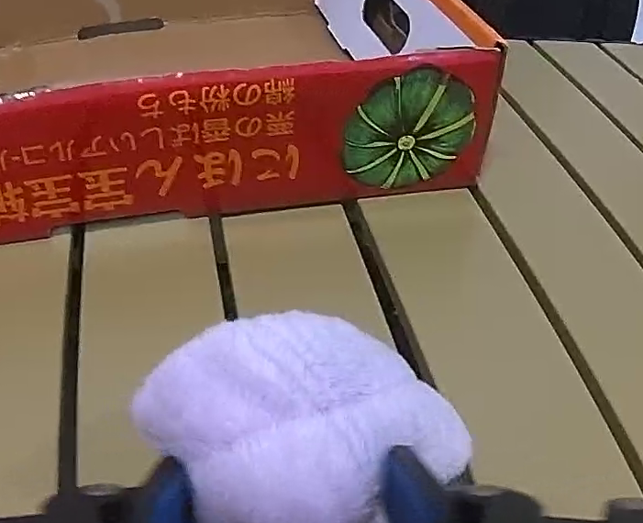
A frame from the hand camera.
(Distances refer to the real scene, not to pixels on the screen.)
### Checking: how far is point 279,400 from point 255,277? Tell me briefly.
roughly 0.134 m

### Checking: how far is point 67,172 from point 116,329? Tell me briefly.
roughly 0.067 m

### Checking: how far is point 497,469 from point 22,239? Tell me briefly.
roughly 0.212 m

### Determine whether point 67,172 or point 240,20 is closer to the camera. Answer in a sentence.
Point 67,172 is closer to the camera.

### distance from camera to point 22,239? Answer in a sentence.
I'd estimate 0.276 m.

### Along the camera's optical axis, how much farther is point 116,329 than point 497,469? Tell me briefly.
0.039 m more distance.

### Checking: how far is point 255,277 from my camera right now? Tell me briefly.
Somewhere near 0.265 m.

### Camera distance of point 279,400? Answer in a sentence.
Point 279,400 sits about 0.134 m away.

